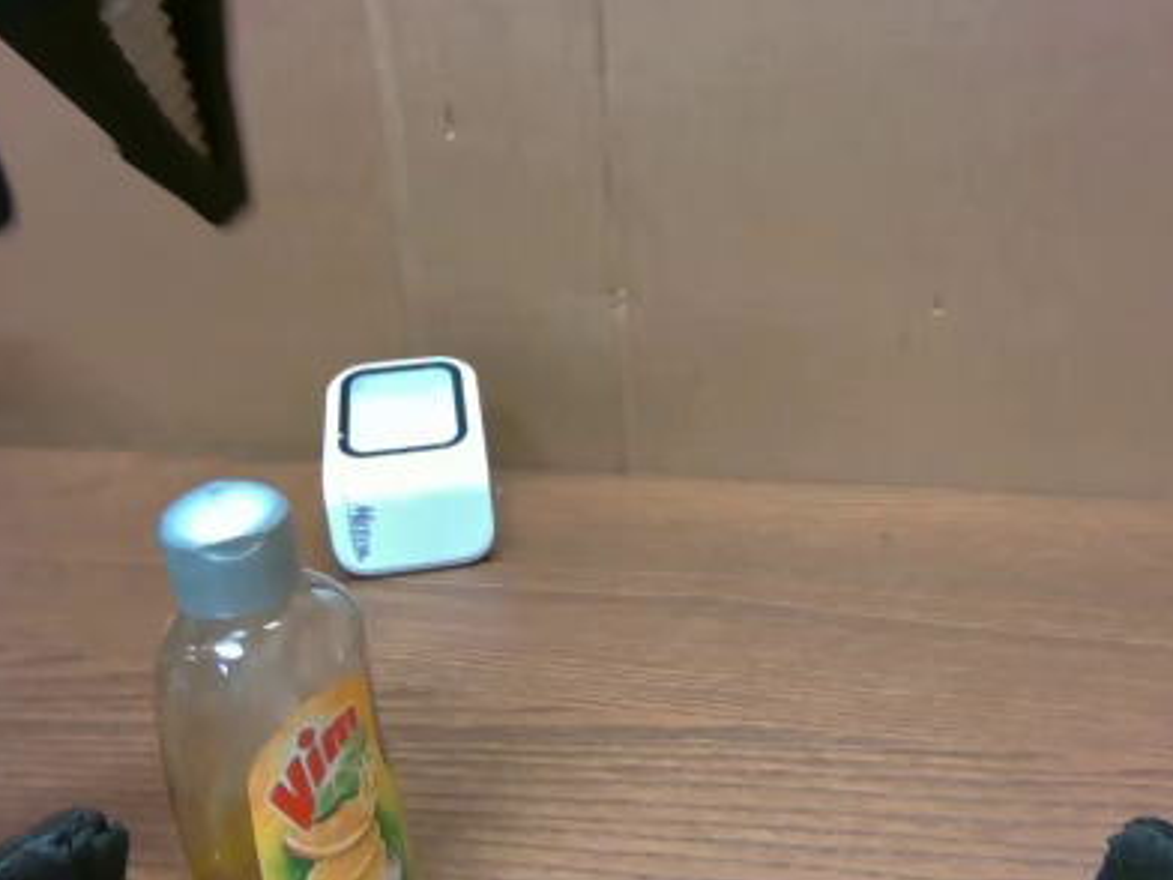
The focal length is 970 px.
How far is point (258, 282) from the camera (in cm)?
67.0
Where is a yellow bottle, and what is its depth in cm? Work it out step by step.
Position in the image: (282, 794)
Edges: (170, 780), (377, 735)
Size in the image = √((377 - 170)² + (780 - 735)²) = 212 px
Real size ≈ 5.3 cm
Distance = focal length × real size / size in the image = 970 × 5.3 / 212 = 24.2 cm
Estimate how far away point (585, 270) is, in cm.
61.0
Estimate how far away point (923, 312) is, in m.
0.57
